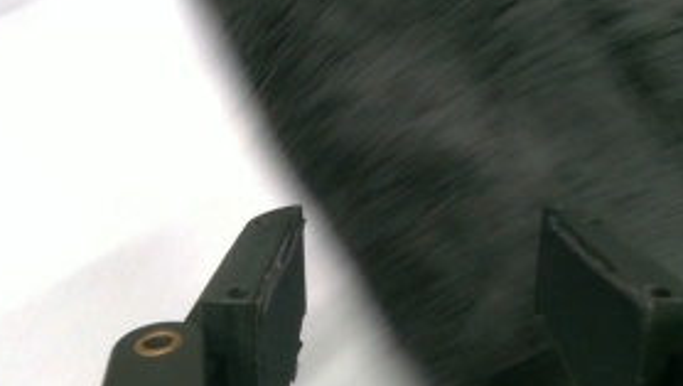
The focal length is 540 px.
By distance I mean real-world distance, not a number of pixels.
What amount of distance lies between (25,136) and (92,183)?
0.03m

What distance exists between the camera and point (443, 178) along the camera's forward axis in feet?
0.44

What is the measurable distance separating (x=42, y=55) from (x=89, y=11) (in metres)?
0.02

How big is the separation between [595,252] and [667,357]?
1.8 centimetres

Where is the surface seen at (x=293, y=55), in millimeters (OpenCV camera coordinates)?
(-14, -40, 157)

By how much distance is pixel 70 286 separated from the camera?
0.464 ft

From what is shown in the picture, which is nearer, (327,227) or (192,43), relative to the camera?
(327,227)

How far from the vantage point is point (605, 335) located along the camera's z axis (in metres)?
0.07

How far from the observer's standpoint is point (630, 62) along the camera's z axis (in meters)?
0.16

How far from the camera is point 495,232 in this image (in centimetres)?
12.8

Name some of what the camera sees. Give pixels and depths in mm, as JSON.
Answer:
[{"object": "folded dark towel", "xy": [583, 131], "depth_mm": 147}]

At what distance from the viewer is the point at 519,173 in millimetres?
137

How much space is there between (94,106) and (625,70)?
0.16 m

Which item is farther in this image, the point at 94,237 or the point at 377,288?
the point at 94,237

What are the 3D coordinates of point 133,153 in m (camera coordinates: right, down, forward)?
(-0.061, -0.011, 0.161)

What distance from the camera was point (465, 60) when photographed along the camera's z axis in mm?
154

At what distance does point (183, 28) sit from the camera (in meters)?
0.18

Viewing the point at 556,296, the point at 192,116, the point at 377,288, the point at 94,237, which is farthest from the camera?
the point at 192,116
